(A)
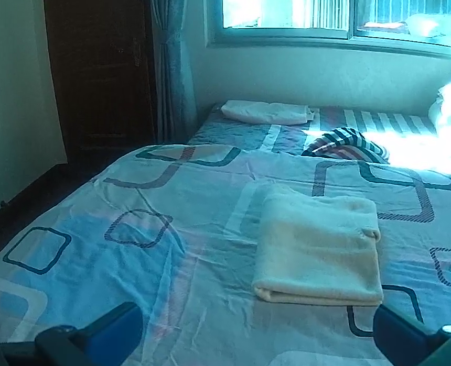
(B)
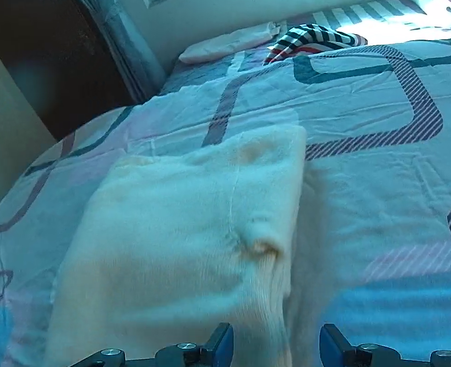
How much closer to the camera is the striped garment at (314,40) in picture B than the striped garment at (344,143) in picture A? 490 mm
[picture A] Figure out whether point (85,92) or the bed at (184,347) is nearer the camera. the bed at (184,347)
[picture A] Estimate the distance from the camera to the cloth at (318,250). 573 mm
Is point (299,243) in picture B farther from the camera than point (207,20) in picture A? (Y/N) N
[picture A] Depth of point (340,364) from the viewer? 410 mm
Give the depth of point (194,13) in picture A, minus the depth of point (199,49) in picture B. 554 mm
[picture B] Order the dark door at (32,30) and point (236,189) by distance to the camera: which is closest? point (236,189)
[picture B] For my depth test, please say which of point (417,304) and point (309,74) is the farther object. point (309,74)
